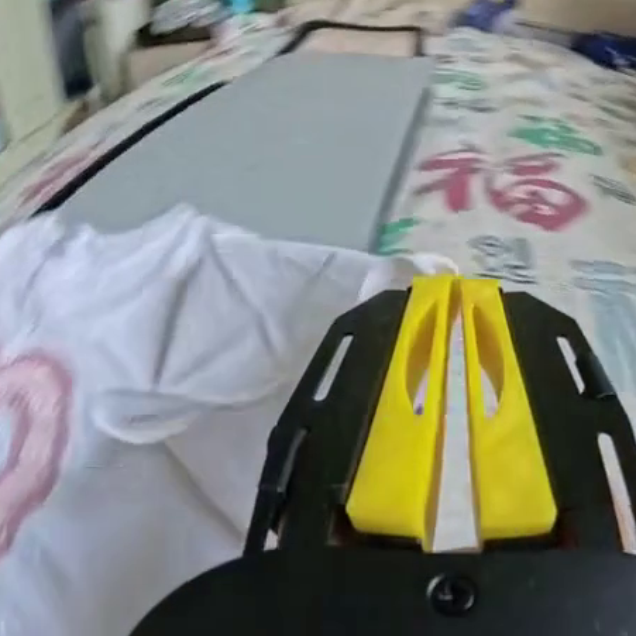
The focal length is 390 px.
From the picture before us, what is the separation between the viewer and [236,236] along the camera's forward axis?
0.57m

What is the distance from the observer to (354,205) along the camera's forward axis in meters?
0.61

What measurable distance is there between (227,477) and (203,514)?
4.0cm

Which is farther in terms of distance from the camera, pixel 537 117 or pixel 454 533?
pixel 537 117

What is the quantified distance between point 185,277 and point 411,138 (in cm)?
53.3

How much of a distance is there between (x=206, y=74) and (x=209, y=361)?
1.40 metres

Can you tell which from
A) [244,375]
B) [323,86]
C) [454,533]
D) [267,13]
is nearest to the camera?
[454,533]

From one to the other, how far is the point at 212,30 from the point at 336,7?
703 mm

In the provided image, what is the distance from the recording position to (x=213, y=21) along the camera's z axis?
6.273ft

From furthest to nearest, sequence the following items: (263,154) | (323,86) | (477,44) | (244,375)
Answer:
(477,44)
(323,86)
(263,154)
(244,375)

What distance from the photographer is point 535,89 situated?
99.7 cm

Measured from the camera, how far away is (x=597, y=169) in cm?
63.7

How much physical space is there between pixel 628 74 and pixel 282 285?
1965mm

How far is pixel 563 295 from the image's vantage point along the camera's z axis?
43.1 cm

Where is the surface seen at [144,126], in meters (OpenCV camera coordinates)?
(-0.513, -0.500, 1.013)

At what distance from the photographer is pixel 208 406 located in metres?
0.40

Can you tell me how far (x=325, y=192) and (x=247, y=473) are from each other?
1.490ft

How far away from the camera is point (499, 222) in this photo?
1.775ft

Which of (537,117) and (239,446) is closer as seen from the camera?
(239,446)

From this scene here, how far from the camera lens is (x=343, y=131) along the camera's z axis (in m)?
0.81

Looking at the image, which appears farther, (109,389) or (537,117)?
(537,117)

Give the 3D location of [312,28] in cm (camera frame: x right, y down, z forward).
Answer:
(-13.0, -141.6, 170.3)

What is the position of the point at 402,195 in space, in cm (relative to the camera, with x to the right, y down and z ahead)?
(13.1, -19.9, 61.5)
